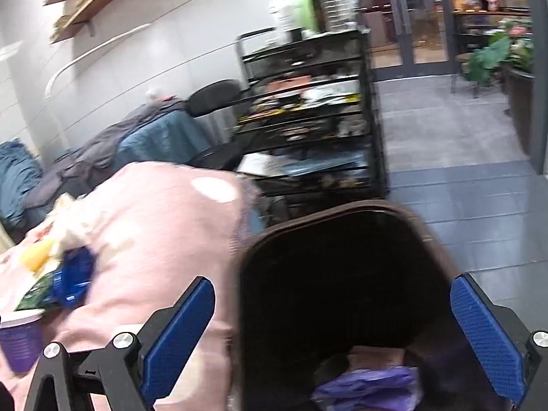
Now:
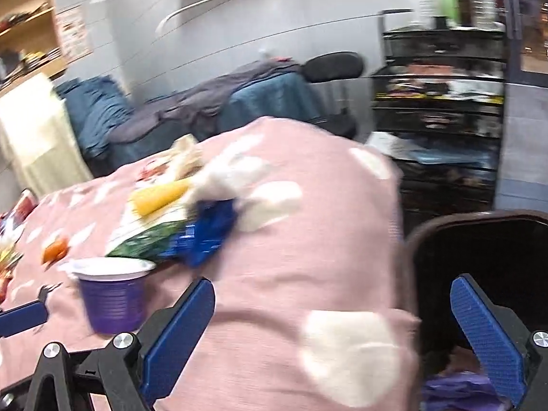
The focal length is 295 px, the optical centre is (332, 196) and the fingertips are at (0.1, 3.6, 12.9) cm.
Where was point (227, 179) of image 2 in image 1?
[74, 229]
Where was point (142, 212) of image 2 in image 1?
[32, 268]
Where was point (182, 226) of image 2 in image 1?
[55, 274]
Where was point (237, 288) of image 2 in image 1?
[81, 316]
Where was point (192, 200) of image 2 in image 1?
[60, 251]
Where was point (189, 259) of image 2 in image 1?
[63, 301]
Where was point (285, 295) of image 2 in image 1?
[110, 316]
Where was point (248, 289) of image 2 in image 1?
[88, 316]
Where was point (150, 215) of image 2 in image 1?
[38, 270]
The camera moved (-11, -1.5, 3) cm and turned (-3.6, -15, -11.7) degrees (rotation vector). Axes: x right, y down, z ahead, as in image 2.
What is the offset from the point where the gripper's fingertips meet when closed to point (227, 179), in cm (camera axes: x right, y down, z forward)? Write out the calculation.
Same point in image 1: (74, 229)
Lens distortion: too large to triangulate
Depth by eye ≈ 24.9 cm
Right of the camera ≈ -9.3 cm
Down from the camera ≈ -1.5 cm
Offset = (right, down, depth) − fingertips = (-9.3, -1.5, 24.9) − (0.1, 3.6, 12.9) = (-9.4, -5.1, 12.0) cm
If I closed now, would that point be between the fingertips? no
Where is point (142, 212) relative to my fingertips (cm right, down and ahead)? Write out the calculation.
Same point in image 1: (32, 268)
Lens distortion: too large to triangulate
Depth by eye ≈ 27.4 cm
Right of the camera ≈ -20.8 cm
Down from the camera ≈ 1.7 cm
Offset = (right, down, depth) − fingertips = (-20.8, 1.7, 27.4) − (0.1, 3.6, 12.9) = (-20.9, -1.9, 14.5) cm
If I closed now, would that point be between the fingertips? no
